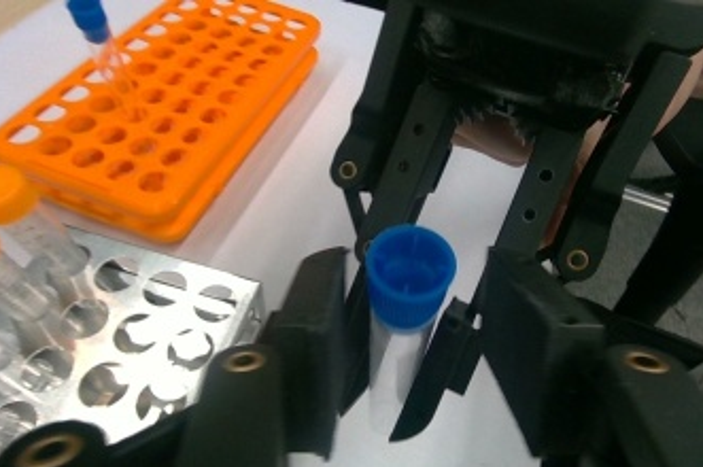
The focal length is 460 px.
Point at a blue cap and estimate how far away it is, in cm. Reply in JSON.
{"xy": [408, 260], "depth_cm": 10.5}
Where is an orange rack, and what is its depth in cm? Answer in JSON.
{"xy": [219, 54], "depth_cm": 34.9}
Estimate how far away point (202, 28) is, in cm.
37.3
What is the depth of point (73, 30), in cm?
41.6
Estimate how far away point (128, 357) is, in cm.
18.6
